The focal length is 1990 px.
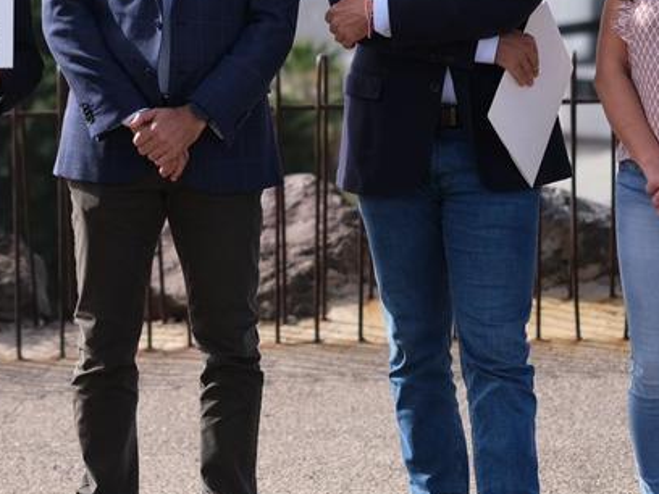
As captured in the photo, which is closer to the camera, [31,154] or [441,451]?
[441,451]

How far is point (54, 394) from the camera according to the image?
27.2 feet

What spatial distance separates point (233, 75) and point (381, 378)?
341cm

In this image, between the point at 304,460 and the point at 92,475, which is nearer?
the point at 92,475

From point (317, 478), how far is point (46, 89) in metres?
25.2

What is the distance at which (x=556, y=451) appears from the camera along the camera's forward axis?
7.41 metres

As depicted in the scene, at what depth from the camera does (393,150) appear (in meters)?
5.46

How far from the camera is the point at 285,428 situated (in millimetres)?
7724

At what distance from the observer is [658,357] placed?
555 cm

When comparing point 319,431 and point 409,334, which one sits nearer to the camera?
point 409,334

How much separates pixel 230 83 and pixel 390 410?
2.94 metres

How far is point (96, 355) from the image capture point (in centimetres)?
560

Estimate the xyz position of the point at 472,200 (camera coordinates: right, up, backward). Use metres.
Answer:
(0.39, 0.13, -5.47)

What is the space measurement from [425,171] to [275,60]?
0.51 metres

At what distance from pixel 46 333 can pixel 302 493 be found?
3.43 metres

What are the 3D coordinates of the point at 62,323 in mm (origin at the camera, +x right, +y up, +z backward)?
(-1223, -354, -9071)

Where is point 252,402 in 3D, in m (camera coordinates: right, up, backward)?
(-0.22, -0.44, -5.62)

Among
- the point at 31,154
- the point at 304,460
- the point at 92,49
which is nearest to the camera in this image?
the point at 92,49

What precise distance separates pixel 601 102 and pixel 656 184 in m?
0.48

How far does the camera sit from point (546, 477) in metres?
7.06

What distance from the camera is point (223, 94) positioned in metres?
5.34

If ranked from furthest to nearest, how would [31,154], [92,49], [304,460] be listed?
1. [31,154]
2. [304,460]
3. [92,49]

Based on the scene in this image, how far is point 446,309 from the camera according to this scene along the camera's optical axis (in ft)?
18.8
